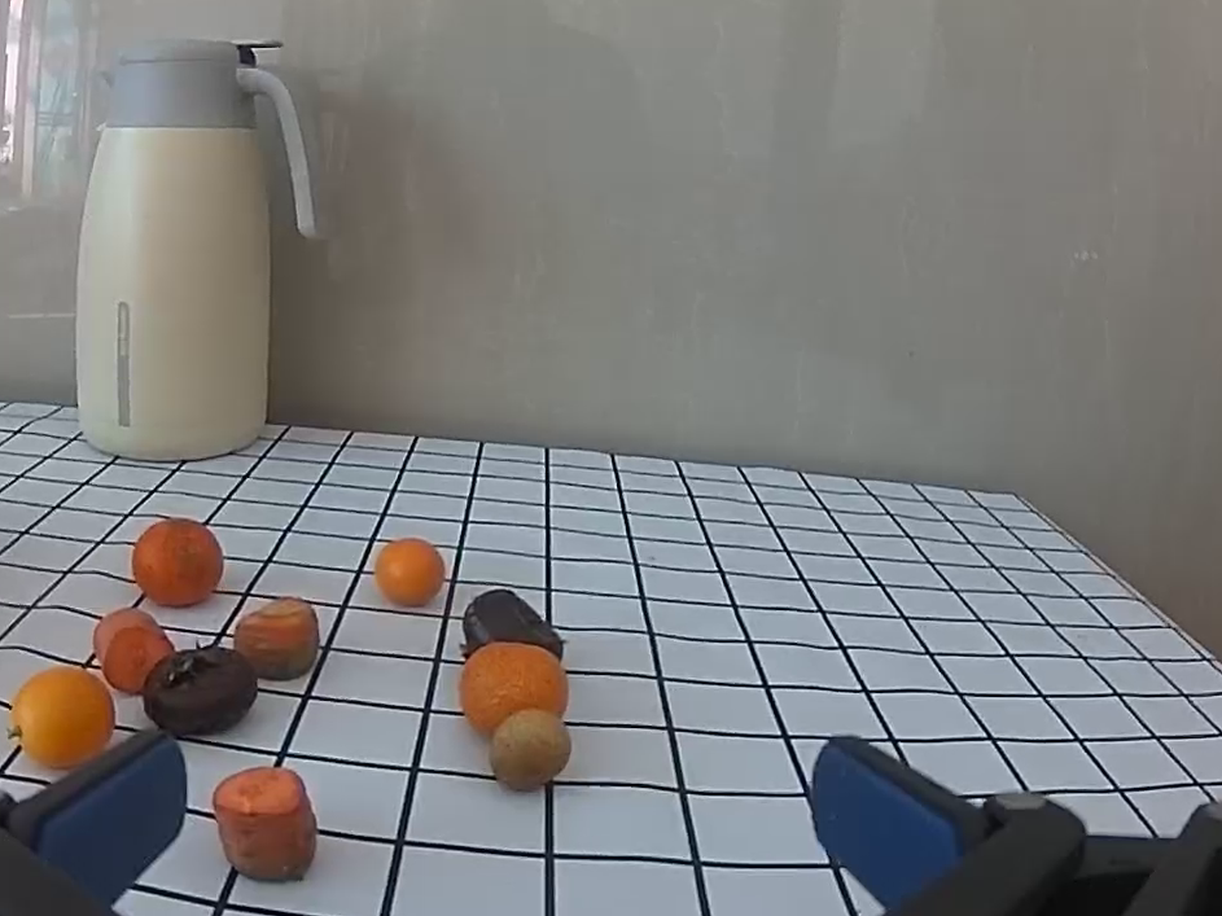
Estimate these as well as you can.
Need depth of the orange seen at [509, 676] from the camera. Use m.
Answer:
Its depth is about 0.335 m.
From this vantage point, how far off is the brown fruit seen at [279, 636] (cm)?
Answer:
It's about 36.5 cm away.
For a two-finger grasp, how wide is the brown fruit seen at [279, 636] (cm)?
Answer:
It's about 3.5 cm across.
